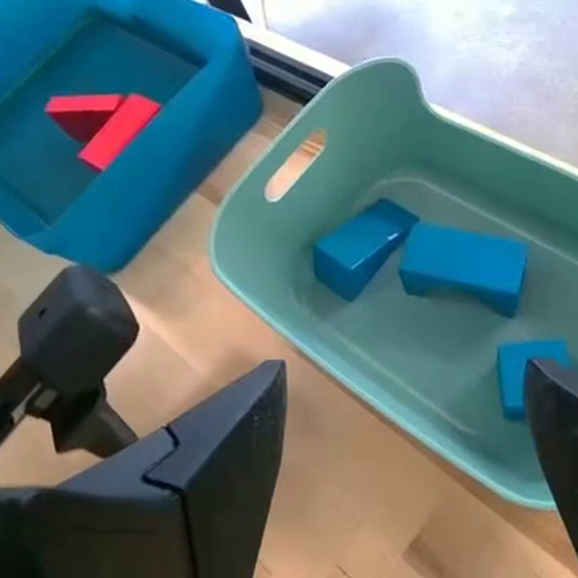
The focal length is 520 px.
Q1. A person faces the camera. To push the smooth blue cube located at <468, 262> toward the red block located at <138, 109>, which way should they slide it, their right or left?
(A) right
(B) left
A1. (A)

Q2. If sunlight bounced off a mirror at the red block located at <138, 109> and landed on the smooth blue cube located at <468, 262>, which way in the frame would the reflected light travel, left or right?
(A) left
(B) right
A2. (B)

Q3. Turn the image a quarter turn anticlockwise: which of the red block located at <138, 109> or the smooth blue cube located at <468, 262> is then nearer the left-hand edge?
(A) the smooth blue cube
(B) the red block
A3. (B)

